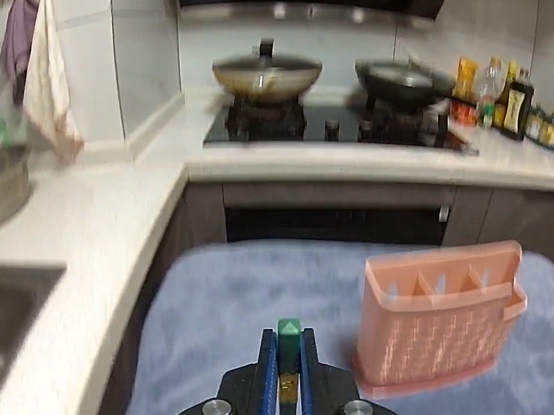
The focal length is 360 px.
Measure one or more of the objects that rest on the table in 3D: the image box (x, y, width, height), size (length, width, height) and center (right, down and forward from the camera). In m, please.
- pink plastic utensil holder: [354, 241, 173, 155], [0.199, 0.075, 0.141], [0.180, 0.123, 0.347] m

